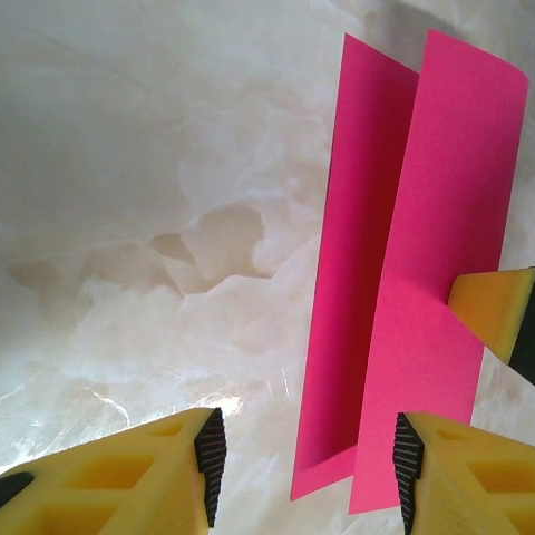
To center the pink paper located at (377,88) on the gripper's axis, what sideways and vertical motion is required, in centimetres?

Right: 2.7 cm; up: 6.0 cm.

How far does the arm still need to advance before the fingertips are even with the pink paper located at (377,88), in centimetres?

12.8 cm.

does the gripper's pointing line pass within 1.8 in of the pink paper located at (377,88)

no

